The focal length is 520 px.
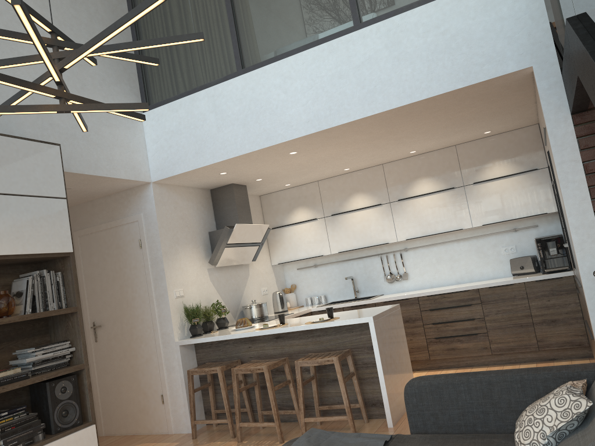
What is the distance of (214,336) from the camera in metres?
4.69

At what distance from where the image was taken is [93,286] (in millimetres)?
5345

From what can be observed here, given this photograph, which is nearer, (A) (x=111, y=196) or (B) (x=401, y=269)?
(A) (x=111, y=196)

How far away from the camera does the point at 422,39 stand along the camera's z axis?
12.7 feet

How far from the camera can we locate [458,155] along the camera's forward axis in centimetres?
577

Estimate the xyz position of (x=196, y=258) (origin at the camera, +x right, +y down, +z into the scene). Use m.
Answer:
(-1.06, 0.37, 5.41)

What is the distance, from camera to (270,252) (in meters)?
6.81

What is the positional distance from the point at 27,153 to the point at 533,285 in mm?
4647

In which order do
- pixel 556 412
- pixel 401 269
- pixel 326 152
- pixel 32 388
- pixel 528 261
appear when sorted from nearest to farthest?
pixel 556 412 → pixel 32 388 → pixel 326 152 → pixel 528 261 → pixel 401 269

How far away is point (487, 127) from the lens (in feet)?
17.0

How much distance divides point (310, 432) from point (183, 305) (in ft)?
9.09

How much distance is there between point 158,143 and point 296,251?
241cm

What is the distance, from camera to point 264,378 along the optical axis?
185 inches

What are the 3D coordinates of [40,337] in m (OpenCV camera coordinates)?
(-1.81, 0.81, 3.64)

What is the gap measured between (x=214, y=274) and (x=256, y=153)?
1.67 metres

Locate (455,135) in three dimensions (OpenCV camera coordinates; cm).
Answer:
(162, -90, 528)

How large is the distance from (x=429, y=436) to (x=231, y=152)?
3.00 m

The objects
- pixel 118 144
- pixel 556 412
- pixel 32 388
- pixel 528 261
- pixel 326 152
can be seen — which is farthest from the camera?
pixel 528 261

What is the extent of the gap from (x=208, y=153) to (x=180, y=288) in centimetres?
139

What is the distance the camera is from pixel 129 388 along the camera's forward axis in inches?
201

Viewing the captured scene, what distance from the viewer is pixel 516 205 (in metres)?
5.50

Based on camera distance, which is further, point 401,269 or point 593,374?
point 401,269
